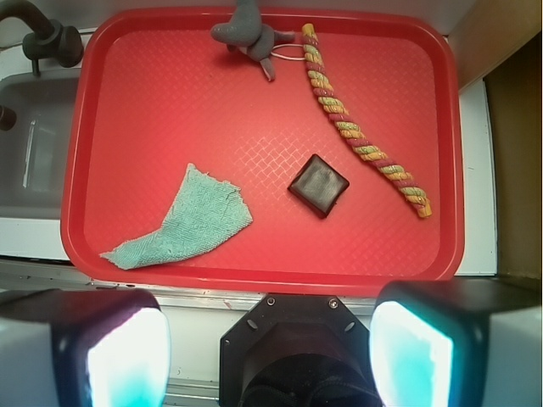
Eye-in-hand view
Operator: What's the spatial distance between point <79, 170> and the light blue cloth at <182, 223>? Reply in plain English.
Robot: Point <79, 170> and the light blue cloth at <182, 223> are 141 mm apart.
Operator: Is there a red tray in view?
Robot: yes
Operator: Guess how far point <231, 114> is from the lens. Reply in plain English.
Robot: The image puts point <231, 114> at a depth of 323 mm.
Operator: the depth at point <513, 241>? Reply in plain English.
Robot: The z-distance from the camera to point <513, 241> is 281 mm.
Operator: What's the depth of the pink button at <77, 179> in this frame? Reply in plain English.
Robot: I can't tell, because I don't see any pink button.
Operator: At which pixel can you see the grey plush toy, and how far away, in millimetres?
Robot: <247, 36>, 287 mm
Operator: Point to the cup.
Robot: I can't find the cup in this picture.
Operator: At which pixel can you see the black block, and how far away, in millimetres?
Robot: <318, 185>, 296 mm
